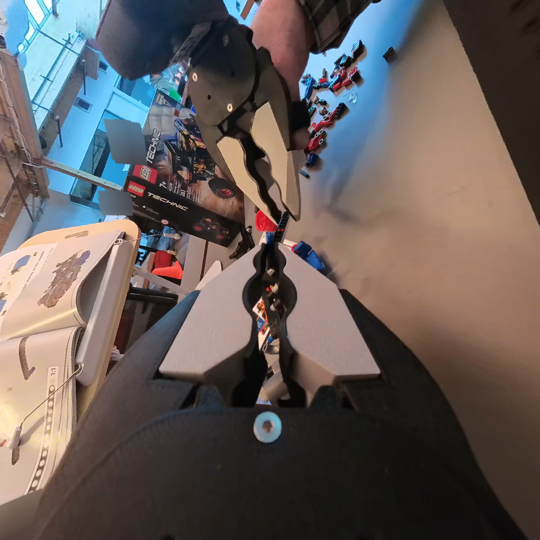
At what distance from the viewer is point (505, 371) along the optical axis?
11.9 centimetres

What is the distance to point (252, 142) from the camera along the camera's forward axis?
0.222 m

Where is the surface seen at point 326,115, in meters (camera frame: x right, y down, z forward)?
(0.074, -0.201, 0.295)

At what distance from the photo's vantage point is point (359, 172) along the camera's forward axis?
9.10 inches

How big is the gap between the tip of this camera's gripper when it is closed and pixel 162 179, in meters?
0.280

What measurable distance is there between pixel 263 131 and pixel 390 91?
0.141 m

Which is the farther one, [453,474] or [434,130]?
[434,130]

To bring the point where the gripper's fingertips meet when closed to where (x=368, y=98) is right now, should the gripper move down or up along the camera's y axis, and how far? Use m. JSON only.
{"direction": "up", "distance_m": 0.170}

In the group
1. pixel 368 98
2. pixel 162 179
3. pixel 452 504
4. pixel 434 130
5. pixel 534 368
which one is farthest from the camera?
pixel 162 179

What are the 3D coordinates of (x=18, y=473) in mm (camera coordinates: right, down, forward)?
(-260, 210, 234)

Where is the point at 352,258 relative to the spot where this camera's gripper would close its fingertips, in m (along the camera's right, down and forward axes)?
(0.077, 0.004, 0.060)

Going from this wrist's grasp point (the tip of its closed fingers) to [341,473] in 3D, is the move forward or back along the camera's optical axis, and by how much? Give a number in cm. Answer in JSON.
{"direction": "back", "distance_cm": 10.9}

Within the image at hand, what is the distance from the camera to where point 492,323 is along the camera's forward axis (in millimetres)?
127

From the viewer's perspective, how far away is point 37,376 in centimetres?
26.2

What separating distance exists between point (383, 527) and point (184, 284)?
0.647 m

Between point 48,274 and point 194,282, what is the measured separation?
10.59 inches

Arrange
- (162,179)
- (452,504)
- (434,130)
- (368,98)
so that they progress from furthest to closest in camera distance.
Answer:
(162,179) → (368,98) → (434,130) → (452,504)

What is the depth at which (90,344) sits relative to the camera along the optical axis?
0.920 ft

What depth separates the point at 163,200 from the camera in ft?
1.139

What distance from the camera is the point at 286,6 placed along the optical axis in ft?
0.635

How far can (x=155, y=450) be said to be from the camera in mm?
46

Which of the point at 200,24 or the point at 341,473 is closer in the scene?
the point at 341,473

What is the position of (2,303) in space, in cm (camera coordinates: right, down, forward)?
(-40.9, 5.1, 34.7)

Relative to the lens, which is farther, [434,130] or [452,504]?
[434,130]

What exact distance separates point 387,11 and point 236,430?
40.8 cm

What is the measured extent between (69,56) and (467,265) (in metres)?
7.816

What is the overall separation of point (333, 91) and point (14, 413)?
545 millimetres
